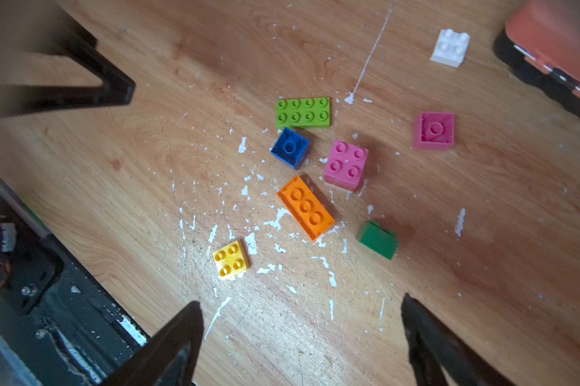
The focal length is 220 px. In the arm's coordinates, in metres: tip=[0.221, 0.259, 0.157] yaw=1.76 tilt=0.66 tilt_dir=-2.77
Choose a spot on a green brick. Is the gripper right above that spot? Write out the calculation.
Green brick: pixel (299, 113)
Going straight down, the gripper lands at: (322, 264)
Gap right in the picture ≈ -0.025 m
Gap up in the picture ≈ 0.160 m
Picture right, in the arm's axes = (cos(yaw), sin(yaw)) = (cos(1.76), sin(1.76)) = (-0.188, 0.982)
Picture up, in the arm's axes = (-sin(yaw), cos(yaw)) = (-0.982, -0.188)
Move = gap right × picture right + gap up × picture up = -0.025 × (-0.188, 0.982) + 0.160 × (-0.982, -0.188) = (-0.152, -0.055) m
New position = tip + move = (0.221, 0.259) + (-0.152, -0.055) = (0.069, 0.204) m
Distance to move = √((-0.152)² + (-0.055)²) = 0.162 m
Lined up (within 0.02 m)? 0.162 ≥ 0.02, so no
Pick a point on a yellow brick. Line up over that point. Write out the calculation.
Yellow brick: pixel (230, 259)
Going straight down, the gripper lands at: (322, 264)
Gap right in the picture ≈ -0.100 m
Gap up in the picture ≈ 0.003 m
Picture right, in the arm's axes = (cos(yaw), sin(yaw)) = (cos(1.76), sin(1.76)) = (-0.188, 0.982)
Picture up, in the arm's axes = (-sin(yaw), cos(yaw)) = (-0.982, -0.188)
Move = gap right × picture right + gap up × picture up = -0.100 × (-0.188, 0.982) + 0.003 × (-0.982, -0.188) = (0.016, -0.099) m
New position = tip + move = (0.221, 0.259) + (0.016, -0.099) = (0.237, 0.160) m
Distance to move = √(0.016² + (-0.099)²) = 0.100 m
Lined up to begin with (within 0.02 m)? 0.100 ≥ 0.02, so no
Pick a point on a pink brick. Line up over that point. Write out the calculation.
Pink brick: pixel (344, 166)
Going straight down, the gripper lands at: (322, 264)
Gap right in the picture ≈ 0.023 m
Gap up in the picture ≈ 0.085 m
Picture right, in the arm's axes = (cos(yaw), sin(yaw)) = (cos(1.76), sin(1.76)) = (-0.188, 0.982)
Picture up, in the arm's axes = (-sin(yaw), cos(yaw)) = (-0.982, -0.188)
Move = gap right × picture right + gap up × picture up = 0.023 × (-0.188, 0.982) + 0.085 × (-0.982, -0.188) = (-0.088, 0.007) m
New position = tip + move = (0.221, 0.259) + (-0.088, 0.007) = (0.133, 0.266) m
Distance to move = √((-0.088)² + 0.007²) = 0.088 m
Lined up to begin with (within 0.02 m)? 0.088 ≥ 0.02, so no
